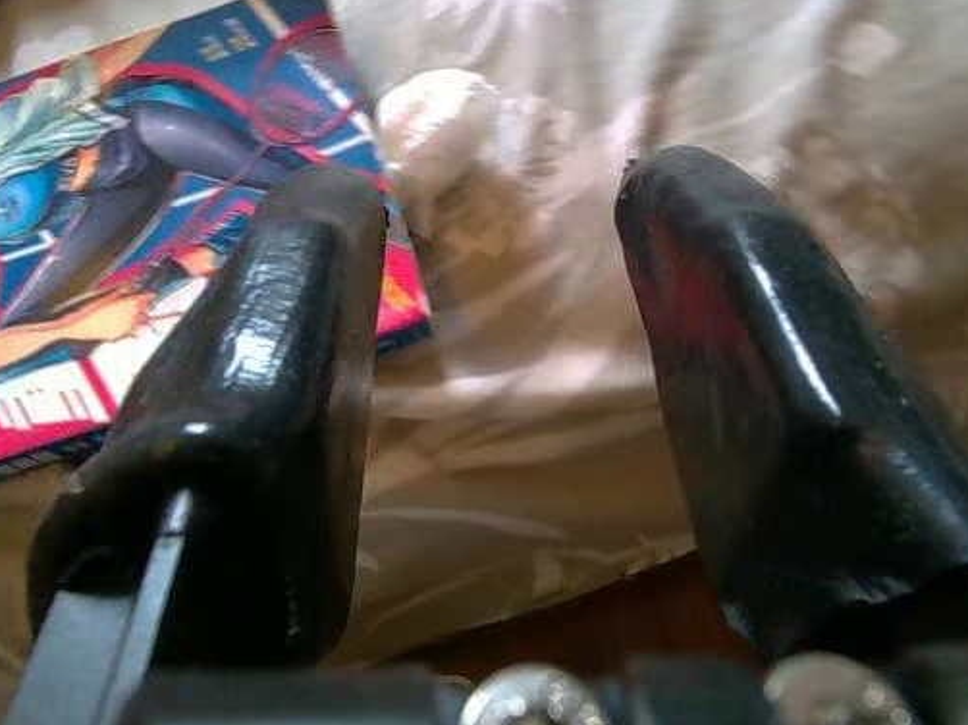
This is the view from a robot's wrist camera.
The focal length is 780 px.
the small whitish crumpled scrap physical width: 3.6 centimeters
